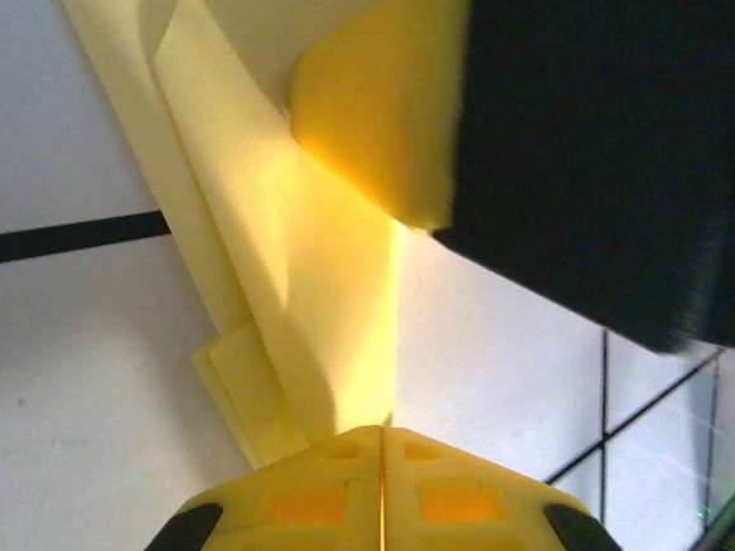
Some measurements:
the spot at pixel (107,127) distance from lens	3 inches
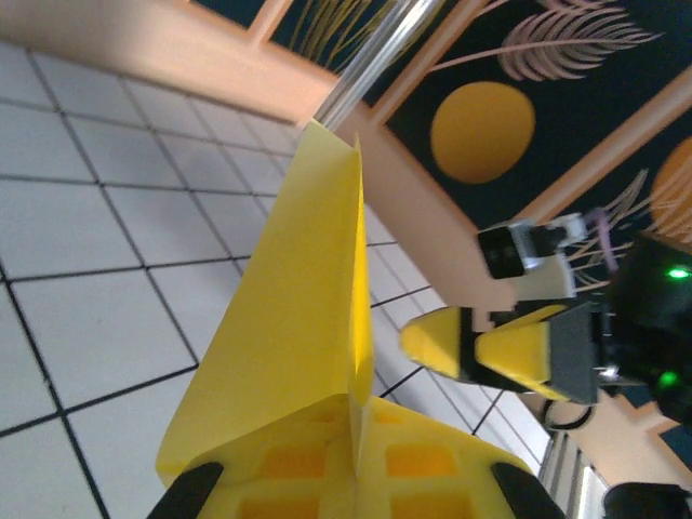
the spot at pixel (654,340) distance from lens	13 inches
